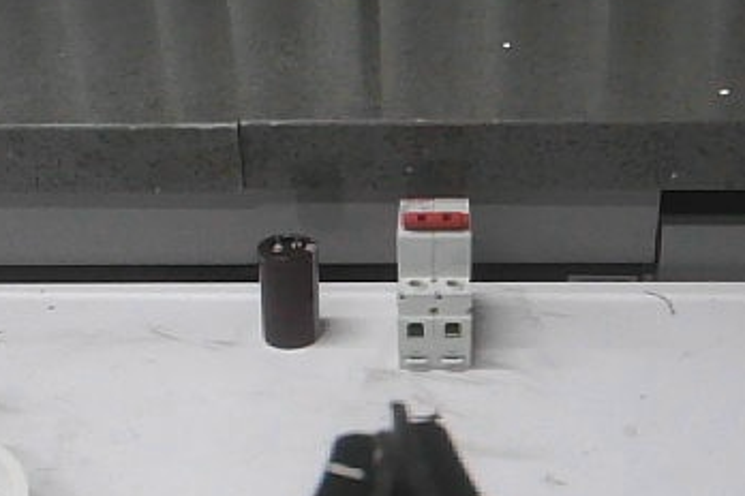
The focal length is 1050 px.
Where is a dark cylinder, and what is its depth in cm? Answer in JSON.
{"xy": [285, 255], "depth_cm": 51.2}
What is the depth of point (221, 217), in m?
0.598
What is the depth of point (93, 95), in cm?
62.1
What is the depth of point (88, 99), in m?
0.612
